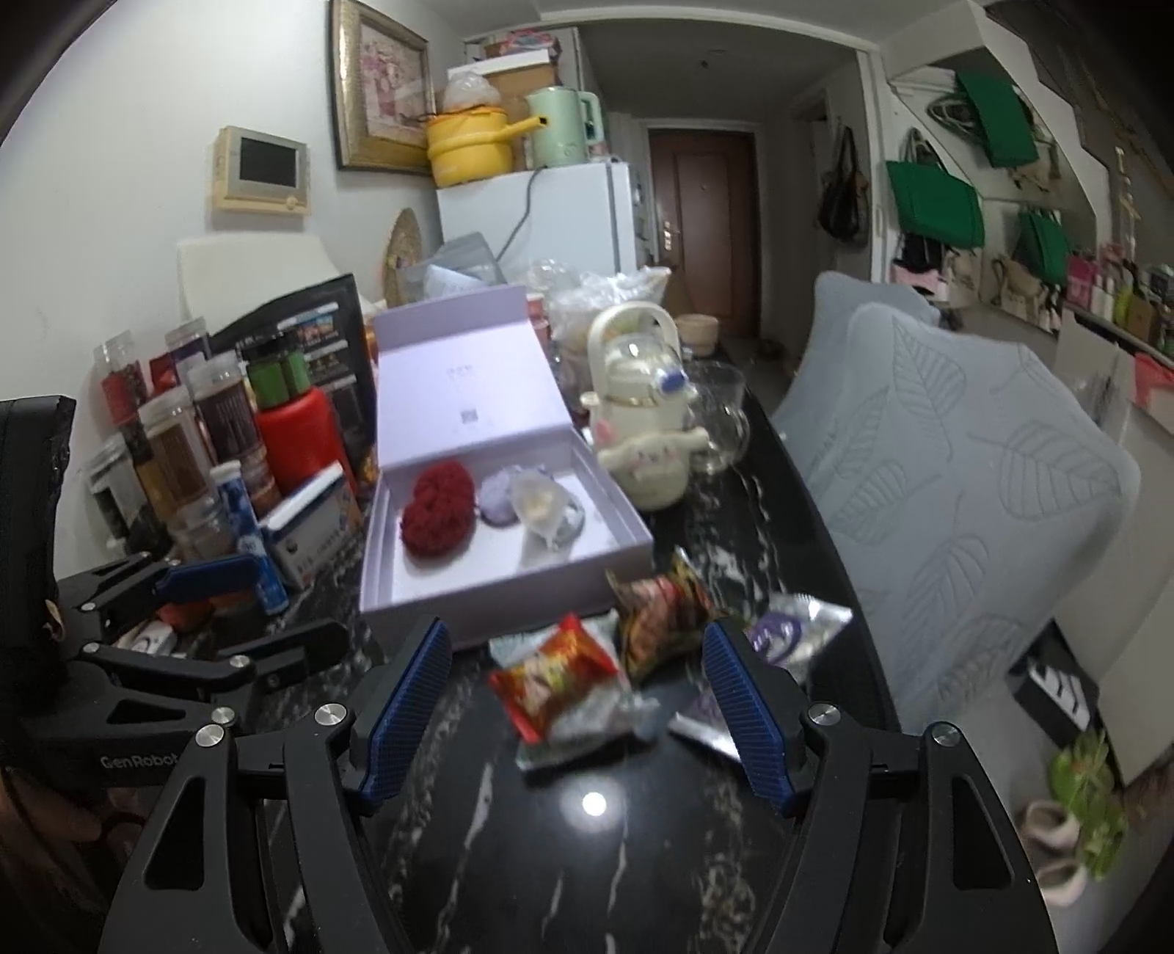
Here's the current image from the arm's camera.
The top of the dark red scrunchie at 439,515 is 6.0 cm above the table.
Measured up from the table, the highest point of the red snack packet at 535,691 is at 6.6 cm.
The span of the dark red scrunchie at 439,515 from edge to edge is 6.7 cm.
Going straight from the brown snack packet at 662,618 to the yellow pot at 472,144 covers 116.0 cm.
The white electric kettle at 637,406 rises 18.4 cm from the table.
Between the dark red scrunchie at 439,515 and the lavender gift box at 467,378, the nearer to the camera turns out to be the dark red scrunchie.
